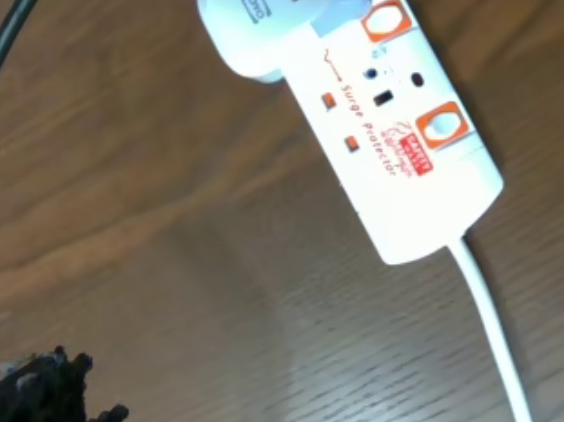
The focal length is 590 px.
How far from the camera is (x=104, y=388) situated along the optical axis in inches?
13.08

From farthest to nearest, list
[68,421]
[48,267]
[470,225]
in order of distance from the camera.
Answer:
[48,267]
[470,225]
[68,421]

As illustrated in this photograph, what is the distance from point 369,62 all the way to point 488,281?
0.120 meters

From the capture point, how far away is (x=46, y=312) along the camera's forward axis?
0.336m

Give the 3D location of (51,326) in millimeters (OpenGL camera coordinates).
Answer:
(-121, -61, -337)

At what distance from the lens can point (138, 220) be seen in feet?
1.045

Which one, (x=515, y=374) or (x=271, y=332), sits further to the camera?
(x=271, y=332)

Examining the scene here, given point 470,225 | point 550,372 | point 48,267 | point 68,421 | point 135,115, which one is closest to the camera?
point 68,421

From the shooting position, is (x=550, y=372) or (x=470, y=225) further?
(x=550, y=372)

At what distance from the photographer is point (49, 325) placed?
1.105 feet

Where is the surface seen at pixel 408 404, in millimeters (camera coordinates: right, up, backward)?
(64, -96, -293)

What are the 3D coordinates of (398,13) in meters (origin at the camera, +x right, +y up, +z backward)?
(0.052, 0.089, -0.255)

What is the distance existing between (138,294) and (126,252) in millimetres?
23

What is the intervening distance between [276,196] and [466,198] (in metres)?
0.096

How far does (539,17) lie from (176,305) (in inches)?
9.11

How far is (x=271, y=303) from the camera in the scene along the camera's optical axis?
305 mm

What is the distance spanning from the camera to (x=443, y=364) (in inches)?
11.28

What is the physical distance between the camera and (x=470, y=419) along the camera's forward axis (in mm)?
286

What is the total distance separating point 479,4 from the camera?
267 millimetres

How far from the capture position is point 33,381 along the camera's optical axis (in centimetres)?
9.0

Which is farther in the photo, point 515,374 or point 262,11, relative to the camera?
point 515,374

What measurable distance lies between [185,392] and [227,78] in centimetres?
16.4

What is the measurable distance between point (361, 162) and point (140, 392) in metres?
0.172
